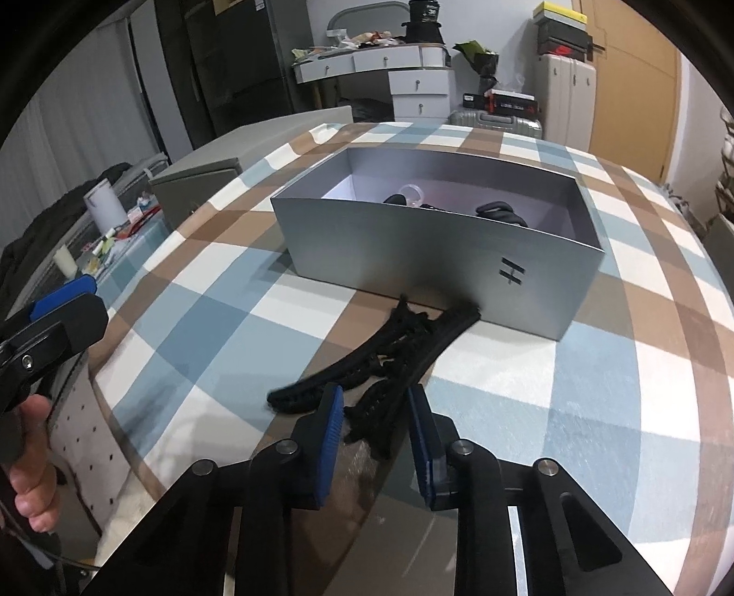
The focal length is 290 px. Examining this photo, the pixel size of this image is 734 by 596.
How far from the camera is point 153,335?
0.617 feet

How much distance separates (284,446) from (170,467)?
0.352 ft

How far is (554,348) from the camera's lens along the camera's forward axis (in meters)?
0.133

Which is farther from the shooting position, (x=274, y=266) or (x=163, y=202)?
(x=163, y=202)

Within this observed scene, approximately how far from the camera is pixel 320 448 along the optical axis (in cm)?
7.5

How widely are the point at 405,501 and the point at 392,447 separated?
2.6cm

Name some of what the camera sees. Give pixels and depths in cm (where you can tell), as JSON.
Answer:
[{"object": "grey box", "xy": [414, 256], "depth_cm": 14.4}, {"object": "checked tablecloth", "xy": [600, 381], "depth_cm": 11.2}, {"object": "black lace choker", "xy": [391, 353]}]

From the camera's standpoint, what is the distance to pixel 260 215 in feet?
0.963

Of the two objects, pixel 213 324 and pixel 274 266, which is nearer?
pixel 213 324

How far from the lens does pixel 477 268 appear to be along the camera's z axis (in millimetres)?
130

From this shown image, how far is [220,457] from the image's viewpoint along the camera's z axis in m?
0.116

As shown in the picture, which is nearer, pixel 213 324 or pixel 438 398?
pixel 438 398

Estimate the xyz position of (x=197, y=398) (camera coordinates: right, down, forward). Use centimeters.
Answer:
(-10.3, 5.9, 14.3)

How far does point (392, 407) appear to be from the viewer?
12.2 cm

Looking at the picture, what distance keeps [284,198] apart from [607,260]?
25.1cm

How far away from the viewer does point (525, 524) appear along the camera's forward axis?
50mm

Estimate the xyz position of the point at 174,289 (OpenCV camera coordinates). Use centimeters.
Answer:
(-18.1, -1.1, 22.5)

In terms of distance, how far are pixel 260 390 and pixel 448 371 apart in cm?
10.1
